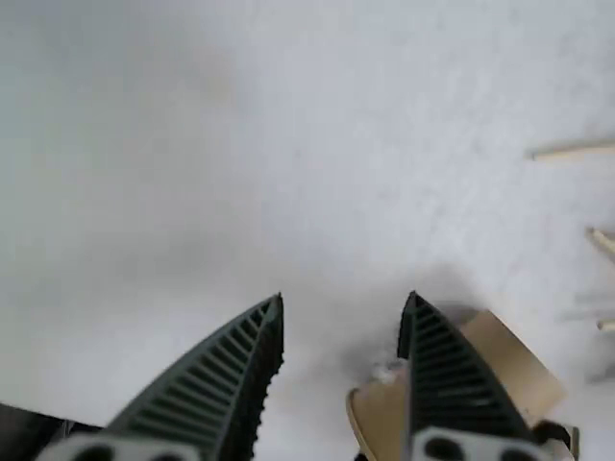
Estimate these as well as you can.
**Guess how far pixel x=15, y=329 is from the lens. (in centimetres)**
Looks like 24.3 cm.

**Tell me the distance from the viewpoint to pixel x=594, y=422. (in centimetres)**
Close to 26.2 cm.

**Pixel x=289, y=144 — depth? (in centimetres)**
Around 20.2 cm.

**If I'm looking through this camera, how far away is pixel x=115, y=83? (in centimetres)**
Pixel x=115, y=83 sits about 19.3 cm away.

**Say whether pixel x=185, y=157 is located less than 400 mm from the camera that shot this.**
yes

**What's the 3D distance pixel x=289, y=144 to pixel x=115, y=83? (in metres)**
approx 0.081 m

